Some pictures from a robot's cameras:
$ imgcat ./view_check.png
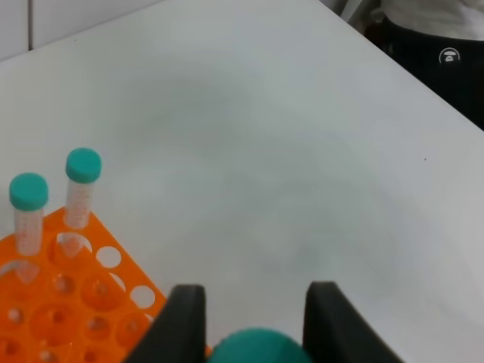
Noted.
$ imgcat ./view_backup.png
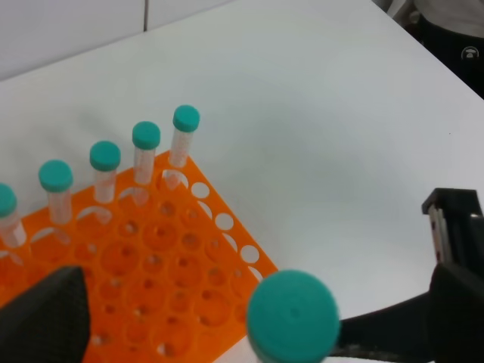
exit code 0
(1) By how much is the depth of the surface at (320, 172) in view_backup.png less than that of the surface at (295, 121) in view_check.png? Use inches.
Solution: 2.8
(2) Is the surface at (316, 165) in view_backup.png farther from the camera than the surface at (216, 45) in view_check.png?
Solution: no
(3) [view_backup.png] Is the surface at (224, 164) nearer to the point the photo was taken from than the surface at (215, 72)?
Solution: yes
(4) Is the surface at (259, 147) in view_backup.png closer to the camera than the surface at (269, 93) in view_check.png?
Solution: yes
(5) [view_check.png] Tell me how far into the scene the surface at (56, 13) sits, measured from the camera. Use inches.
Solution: 18.6
